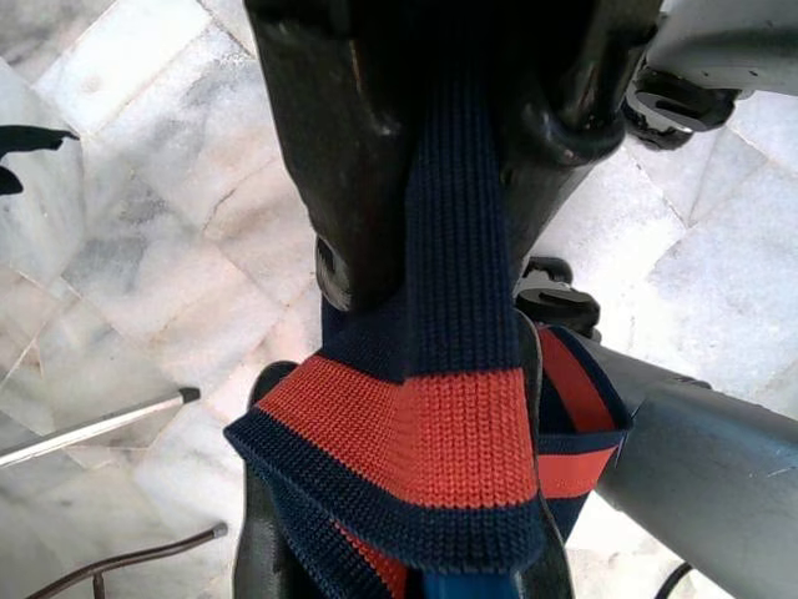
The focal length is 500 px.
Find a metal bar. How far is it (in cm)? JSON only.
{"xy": [705, 468], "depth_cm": 22.1}
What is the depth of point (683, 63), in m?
0.347
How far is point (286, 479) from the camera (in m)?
0.067
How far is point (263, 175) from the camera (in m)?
0.803
